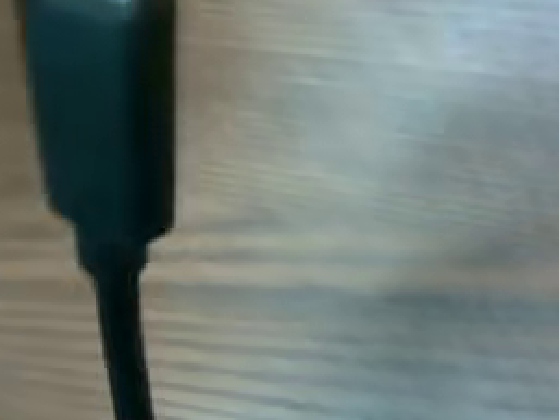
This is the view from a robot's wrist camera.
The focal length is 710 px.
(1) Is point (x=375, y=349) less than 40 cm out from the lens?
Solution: yes
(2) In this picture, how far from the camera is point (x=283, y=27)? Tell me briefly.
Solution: Along the camera's viewing axis, point (x=283, y=27) is 23.0 cm out.
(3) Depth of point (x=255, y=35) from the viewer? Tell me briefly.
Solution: From where the picture was taken, point (x=255, y=35) is about 23.2 cm away.
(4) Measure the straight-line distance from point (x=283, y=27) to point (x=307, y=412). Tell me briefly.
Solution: As the crow flies, point (x=283, y=27) to point (x=307, y=412) is 12.8 cm.
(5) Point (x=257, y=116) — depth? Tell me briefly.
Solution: Point (x=257, y=116) sits 23.5 cm from the camera.
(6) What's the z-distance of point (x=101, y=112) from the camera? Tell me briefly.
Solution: The range from the camera to point (x=101, y=112) is 7.5 cm.
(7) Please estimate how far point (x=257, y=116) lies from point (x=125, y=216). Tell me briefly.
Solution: The distance from point (x=257, y=116) to point (x=125, y=216) is 15.7 cm.
